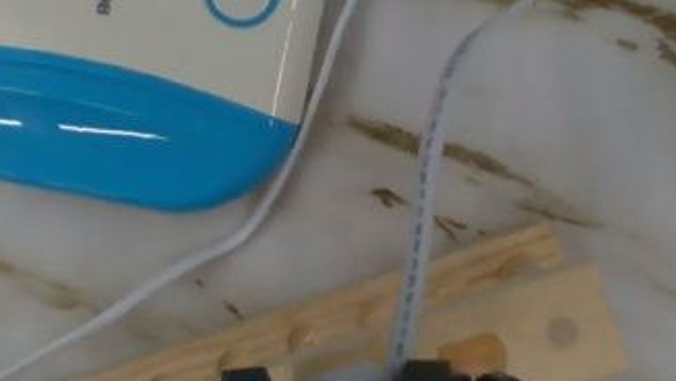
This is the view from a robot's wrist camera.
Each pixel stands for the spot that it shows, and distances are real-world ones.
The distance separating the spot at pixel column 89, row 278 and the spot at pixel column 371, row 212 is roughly 117 millimeters.
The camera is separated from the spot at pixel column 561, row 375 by 294 millimeters.
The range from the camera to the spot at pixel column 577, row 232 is 370 millimeters.
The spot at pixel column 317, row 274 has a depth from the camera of 376 millimeters.
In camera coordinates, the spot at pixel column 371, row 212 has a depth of 371 millimeters.
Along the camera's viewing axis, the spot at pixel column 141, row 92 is 334 millimeters out.
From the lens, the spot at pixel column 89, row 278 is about 381 millimeters away.
